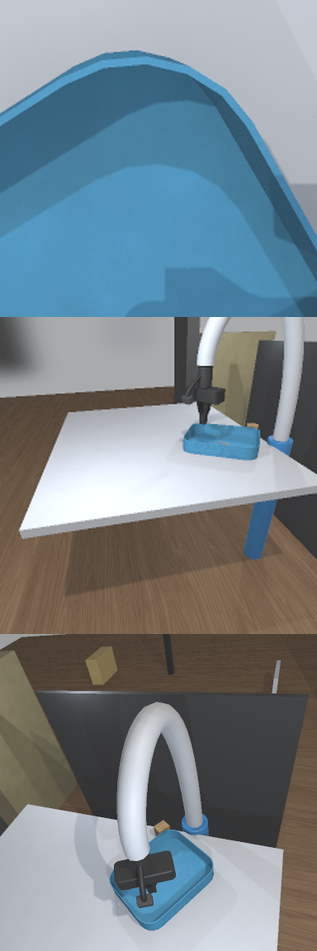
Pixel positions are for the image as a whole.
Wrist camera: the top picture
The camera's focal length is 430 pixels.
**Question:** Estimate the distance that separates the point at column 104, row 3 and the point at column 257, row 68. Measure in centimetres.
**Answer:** 7

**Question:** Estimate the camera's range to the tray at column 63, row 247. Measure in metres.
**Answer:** 0.19

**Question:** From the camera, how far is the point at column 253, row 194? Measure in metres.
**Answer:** 0.20

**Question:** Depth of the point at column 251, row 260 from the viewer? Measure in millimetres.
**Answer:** 205

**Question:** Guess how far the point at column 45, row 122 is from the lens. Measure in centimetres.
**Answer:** 18

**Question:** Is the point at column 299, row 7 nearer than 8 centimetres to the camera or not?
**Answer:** No

